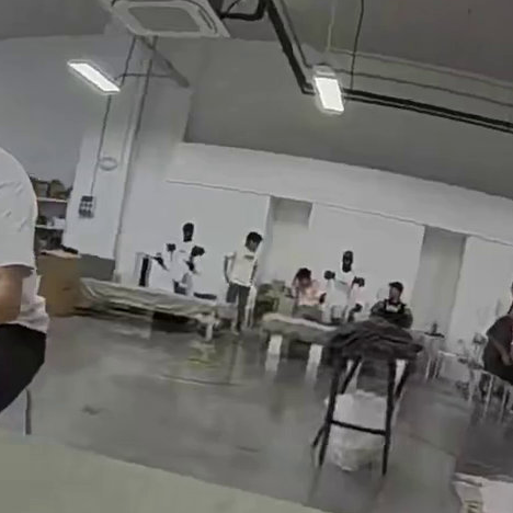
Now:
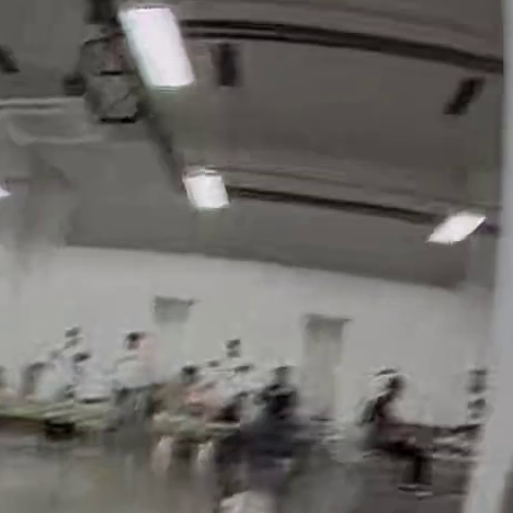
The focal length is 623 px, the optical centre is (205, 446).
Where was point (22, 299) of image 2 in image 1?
[136, 192]
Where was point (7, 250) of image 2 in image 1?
[122, 143]
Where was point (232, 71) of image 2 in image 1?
out of view
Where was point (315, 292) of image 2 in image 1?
[435, 204]
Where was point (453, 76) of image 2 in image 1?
out of view
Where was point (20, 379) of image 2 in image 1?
[132, 271]
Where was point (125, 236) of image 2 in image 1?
[243, 134]
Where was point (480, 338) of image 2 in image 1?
out of view
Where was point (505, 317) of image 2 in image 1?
out of view
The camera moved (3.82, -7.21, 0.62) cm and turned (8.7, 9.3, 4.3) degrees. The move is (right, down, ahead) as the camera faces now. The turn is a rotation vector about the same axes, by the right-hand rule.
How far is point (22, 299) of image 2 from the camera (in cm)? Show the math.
In image 1: (136, 192)
Lens distortion: too large to triangulate
Depth ≈ 906.1 cm
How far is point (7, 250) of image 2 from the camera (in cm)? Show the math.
In image 1: (122, 143)
Lens distortion: too large to triangulate
Depth ≈ 907.8 cm
